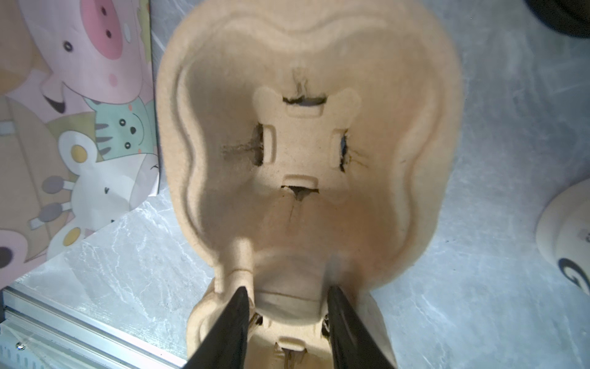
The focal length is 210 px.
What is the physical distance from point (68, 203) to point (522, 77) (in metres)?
0.24

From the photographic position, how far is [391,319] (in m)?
0.16

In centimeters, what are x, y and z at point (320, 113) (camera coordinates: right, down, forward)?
(1.7, -3.2, 10.7)

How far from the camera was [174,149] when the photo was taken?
0.08 m

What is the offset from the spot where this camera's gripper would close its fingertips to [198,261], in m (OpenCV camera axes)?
(-0.074, 0.014, 0.080)

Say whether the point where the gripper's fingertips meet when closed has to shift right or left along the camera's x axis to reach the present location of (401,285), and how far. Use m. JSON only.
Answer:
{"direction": "right", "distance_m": 0.085}

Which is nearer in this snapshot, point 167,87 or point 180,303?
point 167,87

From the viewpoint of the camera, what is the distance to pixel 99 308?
0.682ft

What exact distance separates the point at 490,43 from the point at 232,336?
17.6cm

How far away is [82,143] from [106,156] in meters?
0.01

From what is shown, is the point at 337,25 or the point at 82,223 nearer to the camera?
the point at 337,25

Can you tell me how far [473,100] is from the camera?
0.12 metres

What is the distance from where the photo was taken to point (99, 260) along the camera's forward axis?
19.0 centimetres

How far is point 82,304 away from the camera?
21.0 cm

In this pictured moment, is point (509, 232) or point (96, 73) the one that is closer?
point (96, 73)

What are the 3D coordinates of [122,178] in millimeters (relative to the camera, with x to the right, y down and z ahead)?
(-100, 0, 125)

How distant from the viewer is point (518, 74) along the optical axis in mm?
112

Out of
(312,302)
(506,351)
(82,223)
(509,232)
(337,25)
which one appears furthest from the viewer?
(506,351)

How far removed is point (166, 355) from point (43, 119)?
23.3cm

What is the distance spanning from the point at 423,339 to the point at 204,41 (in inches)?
9.00

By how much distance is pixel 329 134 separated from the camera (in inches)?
4.35

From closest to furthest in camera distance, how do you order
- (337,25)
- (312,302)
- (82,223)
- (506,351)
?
(337,25), (312,302), (82,223), (506,351)

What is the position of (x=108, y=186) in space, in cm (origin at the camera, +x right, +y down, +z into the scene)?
(-10.1, 0.4, 11.7)

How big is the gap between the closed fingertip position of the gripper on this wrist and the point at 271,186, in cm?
5.4

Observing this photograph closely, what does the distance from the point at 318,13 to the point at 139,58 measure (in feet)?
0.39

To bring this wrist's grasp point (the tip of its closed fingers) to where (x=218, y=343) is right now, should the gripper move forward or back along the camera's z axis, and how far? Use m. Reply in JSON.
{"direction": "back", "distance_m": 0.031}

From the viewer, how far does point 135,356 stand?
0.724 ft
